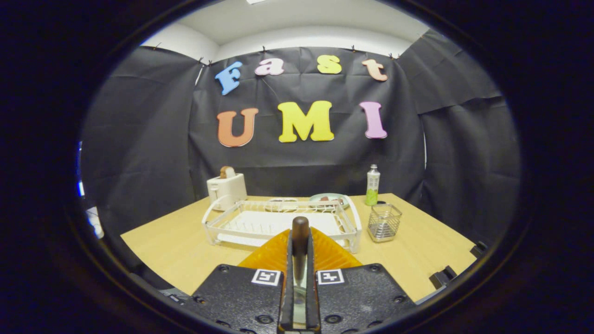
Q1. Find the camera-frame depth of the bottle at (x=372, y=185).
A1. Depth: 61.1 cm.

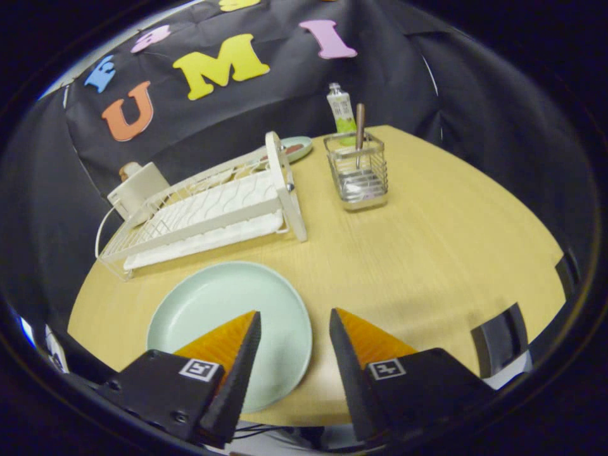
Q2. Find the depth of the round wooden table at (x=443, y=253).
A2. Depth: 18.5 cm.

